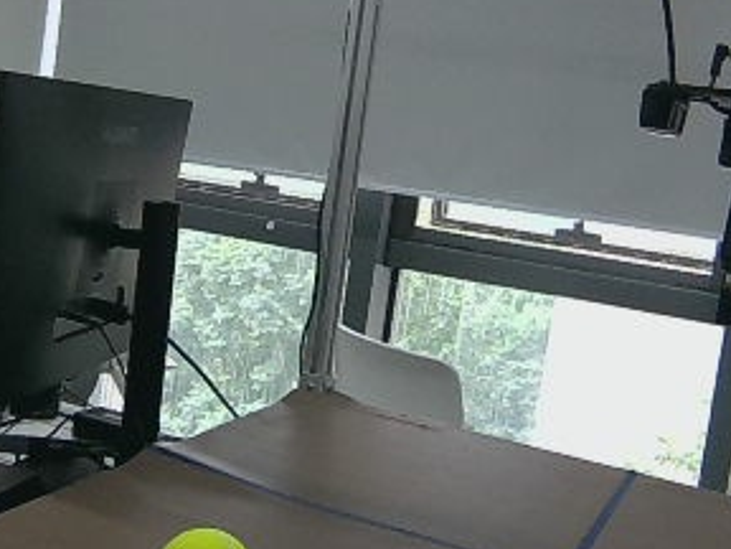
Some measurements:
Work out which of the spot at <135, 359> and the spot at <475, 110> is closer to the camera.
spot at <135, 359>
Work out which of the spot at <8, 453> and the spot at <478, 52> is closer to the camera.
spot at <8, 453>
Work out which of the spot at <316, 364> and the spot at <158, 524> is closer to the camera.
spot at <158, 524>
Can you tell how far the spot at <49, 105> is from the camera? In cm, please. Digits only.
109
